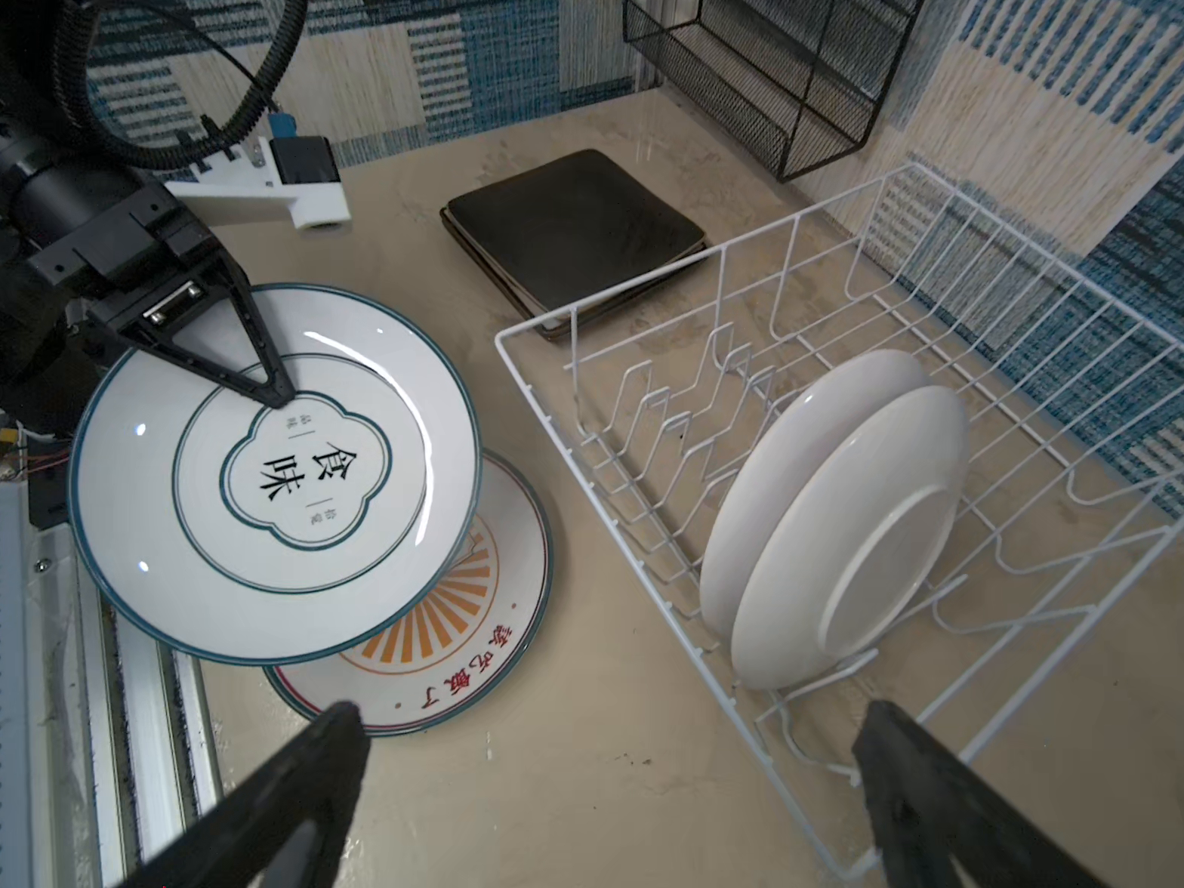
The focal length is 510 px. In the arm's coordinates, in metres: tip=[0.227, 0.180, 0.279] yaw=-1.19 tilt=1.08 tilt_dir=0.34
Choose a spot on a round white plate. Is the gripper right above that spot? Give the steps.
Round white plate: at (265, 526)
Where the gripper would land: (573, 799)
Offset right in the picture ~ -0.179 m
Offset up in the picture ~ 0.118 m
Picture right, in the arm's axes = (cos(yaw), sin(yaw)) = (cos(-1.19), sin(-1.19)) = (0.372, -0.928)
Picture up, in the arm's axes = (-sin(yaw), cos(yaw)) = (0.928, 0.372)
Move = offset right * picture right + offset up * picture up = -0.179 * (0.372, -0.928) + 0.118 * (0.928, 0.372) = (0.043, 0.210) m
New position = tip + move = (0.227, 0.180) + (0.043, 0.210) = (0.270, 0.390) m
Length of the move = sqrt(0.043**2 + 0.210**2) = 0.214 m
Lined up (within 0.02 m)? 0.214 >= 0.02, so no
